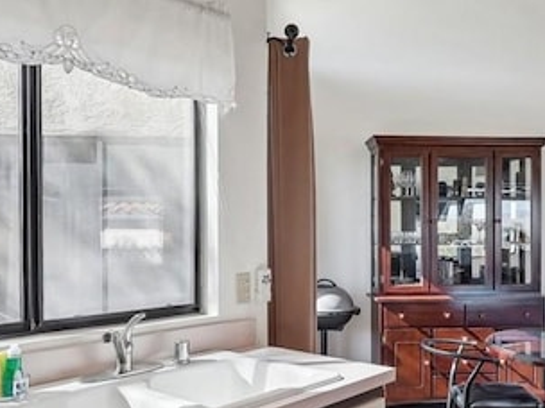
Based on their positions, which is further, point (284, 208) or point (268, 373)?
point (284, 208)

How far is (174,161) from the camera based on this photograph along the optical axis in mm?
2342

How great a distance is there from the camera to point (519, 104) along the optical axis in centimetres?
465

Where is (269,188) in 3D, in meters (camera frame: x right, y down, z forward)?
(-0.01, -0.06, 2.51)

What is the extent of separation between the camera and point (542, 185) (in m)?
4.43

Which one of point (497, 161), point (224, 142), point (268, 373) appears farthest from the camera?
point (497, 161)

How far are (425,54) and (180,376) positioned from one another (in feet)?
11.7

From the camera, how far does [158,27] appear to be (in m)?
2.03

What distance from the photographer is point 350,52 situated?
463cm

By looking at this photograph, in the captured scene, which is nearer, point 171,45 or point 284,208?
point 171,45

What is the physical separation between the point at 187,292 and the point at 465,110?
3136 millimetres

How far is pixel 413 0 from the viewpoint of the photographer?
15.3ft

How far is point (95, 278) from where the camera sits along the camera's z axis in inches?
82.0

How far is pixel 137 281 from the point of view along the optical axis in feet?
7.19

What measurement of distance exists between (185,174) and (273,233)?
1.45 feet

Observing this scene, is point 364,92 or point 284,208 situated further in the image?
point 364,92

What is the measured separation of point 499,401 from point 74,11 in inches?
98.0

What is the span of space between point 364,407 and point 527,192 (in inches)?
123

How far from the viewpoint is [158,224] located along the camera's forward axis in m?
2.28

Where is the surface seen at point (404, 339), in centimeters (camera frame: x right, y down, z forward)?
(92, 95, 414)

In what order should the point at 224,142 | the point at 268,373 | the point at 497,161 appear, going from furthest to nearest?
the point at 497,161, the point at 224,142, the point at 268,373

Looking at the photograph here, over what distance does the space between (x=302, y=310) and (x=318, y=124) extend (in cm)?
235

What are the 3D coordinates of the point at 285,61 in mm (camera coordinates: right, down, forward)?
(60, -569, 2519)
